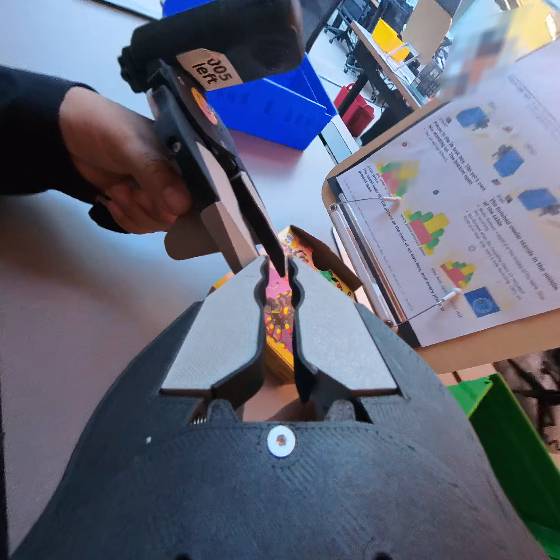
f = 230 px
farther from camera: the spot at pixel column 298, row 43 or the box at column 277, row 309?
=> box at column 277, row 309
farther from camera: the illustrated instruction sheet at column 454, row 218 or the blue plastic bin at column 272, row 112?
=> blue plastic bin
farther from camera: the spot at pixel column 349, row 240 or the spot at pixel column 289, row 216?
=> spot at pixel column 289, row 216
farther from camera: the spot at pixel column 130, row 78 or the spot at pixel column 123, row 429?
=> spot at pixel column 130, row 78
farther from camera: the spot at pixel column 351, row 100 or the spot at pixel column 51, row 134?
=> spot at pixel column 351, row 100
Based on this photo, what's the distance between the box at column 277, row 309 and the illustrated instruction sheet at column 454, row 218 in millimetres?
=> 256
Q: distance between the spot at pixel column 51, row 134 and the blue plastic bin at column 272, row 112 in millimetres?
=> 375
